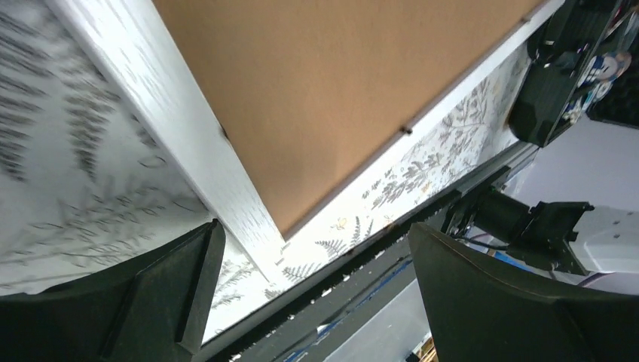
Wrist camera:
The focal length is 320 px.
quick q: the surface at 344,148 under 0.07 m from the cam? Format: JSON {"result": false}
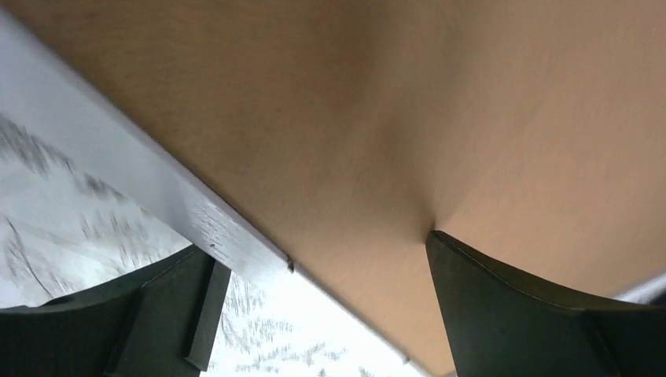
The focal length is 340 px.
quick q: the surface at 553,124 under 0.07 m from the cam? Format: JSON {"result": false}
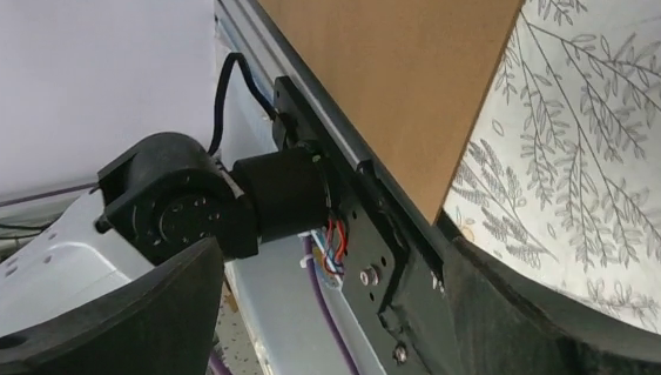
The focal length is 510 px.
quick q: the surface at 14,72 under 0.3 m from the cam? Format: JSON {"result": false}
